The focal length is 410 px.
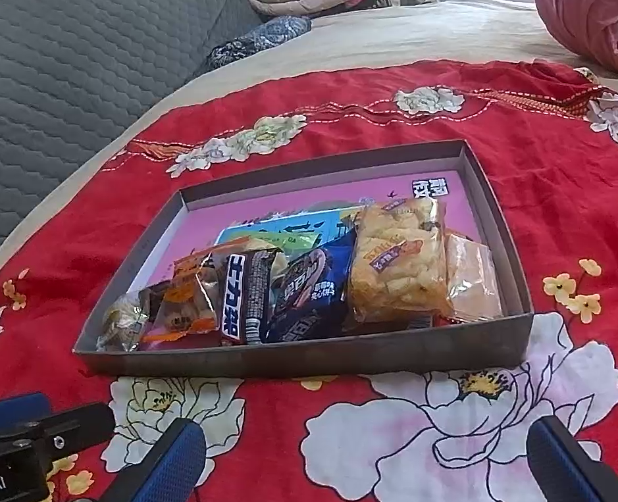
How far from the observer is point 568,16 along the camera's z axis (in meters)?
0.548

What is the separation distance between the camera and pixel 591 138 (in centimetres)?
35.0

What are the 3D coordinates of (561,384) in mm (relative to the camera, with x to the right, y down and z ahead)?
(123, 63, 162)

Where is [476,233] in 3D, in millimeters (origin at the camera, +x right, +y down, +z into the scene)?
(121, -15, 277)

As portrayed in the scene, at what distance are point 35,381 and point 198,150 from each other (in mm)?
403

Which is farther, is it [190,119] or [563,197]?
[190,119]

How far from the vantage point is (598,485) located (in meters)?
0.057

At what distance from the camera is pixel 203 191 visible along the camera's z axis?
1.378ft

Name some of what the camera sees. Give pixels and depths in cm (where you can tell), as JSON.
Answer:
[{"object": "grey padded headboard", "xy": [12, 76]}, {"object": "tray", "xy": [341, 359], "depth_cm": 20.5}]

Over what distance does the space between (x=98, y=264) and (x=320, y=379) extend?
0.936ft

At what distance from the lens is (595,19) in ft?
1.587

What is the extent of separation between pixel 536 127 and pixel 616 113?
12.7 centimetres

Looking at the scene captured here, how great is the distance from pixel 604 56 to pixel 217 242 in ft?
2.344

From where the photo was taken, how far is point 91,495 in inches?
7.33

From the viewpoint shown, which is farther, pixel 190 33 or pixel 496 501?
pixel 190 33

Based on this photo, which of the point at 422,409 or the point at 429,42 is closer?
the point at 422,409

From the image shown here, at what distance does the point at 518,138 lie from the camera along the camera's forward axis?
1.210 ft

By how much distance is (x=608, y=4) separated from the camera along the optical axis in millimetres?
452
